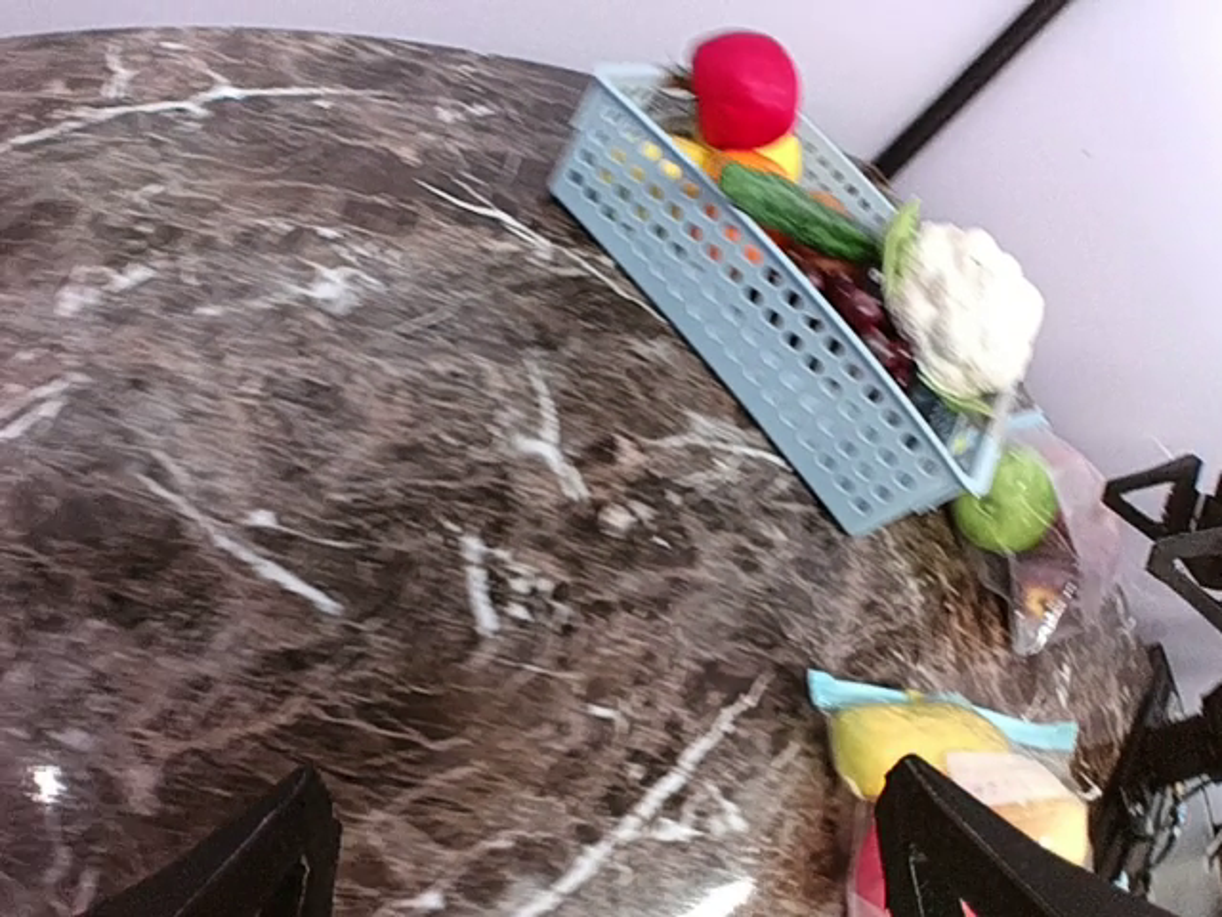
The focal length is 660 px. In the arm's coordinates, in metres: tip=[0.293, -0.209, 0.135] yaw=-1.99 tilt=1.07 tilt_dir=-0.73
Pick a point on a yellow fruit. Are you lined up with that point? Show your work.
Yellow fruit: at (871, 734)
Going straight down, the gripper lands at: (423, 816)
Gap right in the image ≈ 0.178 m
Gap up in the image ≈ 0.029 m
Image right, in the arm's axes = (cos(yaw), sin(yaw)) = (cos(-1.99), sin(-1.99)) = (-0.407, -0.913)
Image up, in the arm's axes = (-sin(yaw), cos(yaw)) = (0.913, -0.407)
Move = gap right × image right + gap up × image up = 0.178 × (-0.407, -0.913) + 0.029 × (0.913, -0.407) = (-0.046, -0.174) m
Goal = tip + move = (0.293, -0.209) + (-0.046, -0.174) = (0.247, -0.383) m
Length of the move = √((-0.046)² + (-0.174)²) = 0.180 m
Lined up (within 0.02 m)? 0.180 ≥ 0.02, so no
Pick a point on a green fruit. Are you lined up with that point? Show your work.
Green fruit: at (1007, 520)
Going straight down, the gripper lands at: (423, 816)
Gap right in the image ≈ 0.333 m
Gap up in the image ≈ 0.155 m
Image right, in the arm's axes = (cos(yaw), sin(yaw)) = (cos(-1.99), sin(-1.99)) = (-0.407, -0.913)
Image up, in the arm's axes = (-sin(yaw), cos(yaw)) = (0.913, -0.407)
Move = gap right × image right + gap up × image up = 0.333 × (-0.407, -0.913) + 0.155 × (0.913, -0.407) = (0.006, -0.367) m
Goal = tip + move = (0.293, -0.209) + (0.006, -0.367) = (0.299, -0.576) m
Length of the move = √(0.006² + (-0.367)²) = 0.367 m
Lined up (within 0.02 m)? 0.367 ≥ 0.02, so no
